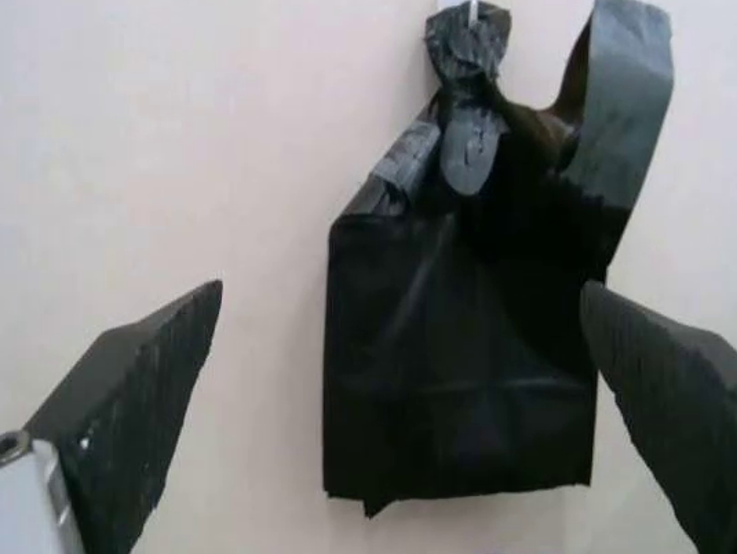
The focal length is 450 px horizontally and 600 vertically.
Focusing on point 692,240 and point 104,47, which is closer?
point 104,47

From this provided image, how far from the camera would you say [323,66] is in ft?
1.576

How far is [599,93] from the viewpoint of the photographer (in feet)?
1.087

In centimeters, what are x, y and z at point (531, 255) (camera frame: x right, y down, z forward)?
(16.7, -1.6, 45.7)

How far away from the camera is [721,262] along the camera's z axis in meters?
0.588

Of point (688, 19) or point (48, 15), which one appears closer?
point (48, 15)

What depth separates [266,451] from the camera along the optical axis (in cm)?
54.2

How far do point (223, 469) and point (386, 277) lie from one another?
0.277 metres

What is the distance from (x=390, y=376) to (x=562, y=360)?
0.649 ft

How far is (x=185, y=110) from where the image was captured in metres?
0.468

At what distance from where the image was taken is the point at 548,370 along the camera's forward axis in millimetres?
505

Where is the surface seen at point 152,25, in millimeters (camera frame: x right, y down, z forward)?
(-217, -190, 450)

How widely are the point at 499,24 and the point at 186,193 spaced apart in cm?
35.4

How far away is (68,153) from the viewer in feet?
1.503

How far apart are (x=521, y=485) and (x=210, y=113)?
1.566ft

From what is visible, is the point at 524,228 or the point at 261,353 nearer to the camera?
the point at 524,228

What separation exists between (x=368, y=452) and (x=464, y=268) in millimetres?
188

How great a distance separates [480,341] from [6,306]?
0.515 metres

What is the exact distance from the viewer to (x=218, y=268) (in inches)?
19.61

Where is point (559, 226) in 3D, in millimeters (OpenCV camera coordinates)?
(176, -34, 410)

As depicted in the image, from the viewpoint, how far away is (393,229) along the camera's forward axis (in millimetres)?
436
